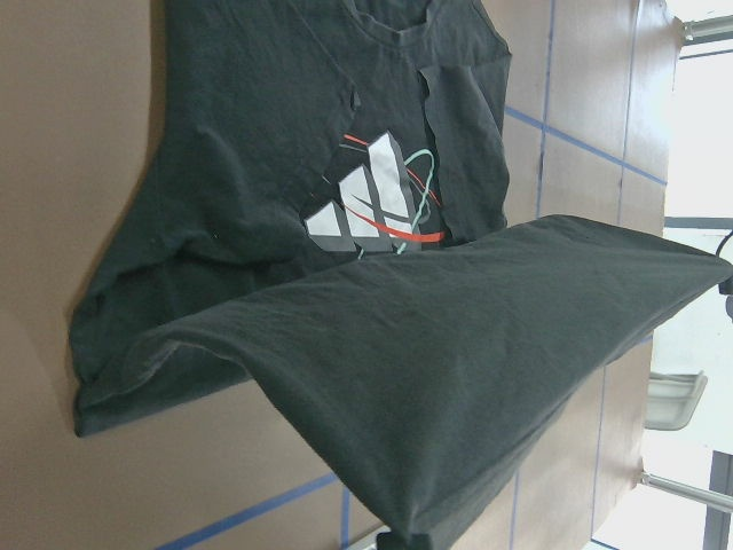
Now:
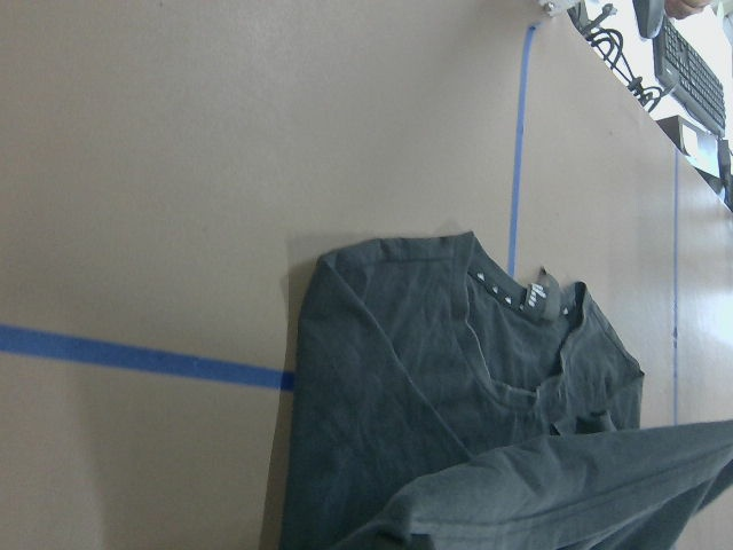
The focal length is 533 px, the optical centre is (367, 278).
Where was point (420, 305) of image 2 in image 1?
out of view
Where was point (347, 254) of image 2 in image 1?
out of view
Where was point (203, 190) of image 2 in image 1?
out of view
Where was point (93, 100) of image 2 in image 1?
out of view
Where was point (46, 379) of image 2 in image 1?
out of view
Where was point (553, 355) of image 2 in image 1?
[420, 10]
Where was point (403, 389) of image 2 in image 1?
out of view
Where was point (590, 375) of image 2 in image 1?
[457, 39]
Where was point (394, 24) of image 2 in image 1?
out of view
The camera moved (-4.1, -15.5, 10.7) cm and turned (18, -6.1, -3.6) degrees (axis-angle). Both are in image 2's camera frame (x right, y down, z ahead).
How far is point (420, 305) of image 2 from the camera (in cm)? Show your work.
In image 1: out of view, so can't triangulate
Depth by eye ≈ 35.3 cm
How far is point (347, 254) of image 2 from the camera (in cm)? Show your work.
In image 1: out of view, so can't triangulate
Depth by eye ≈ 30.6 cm
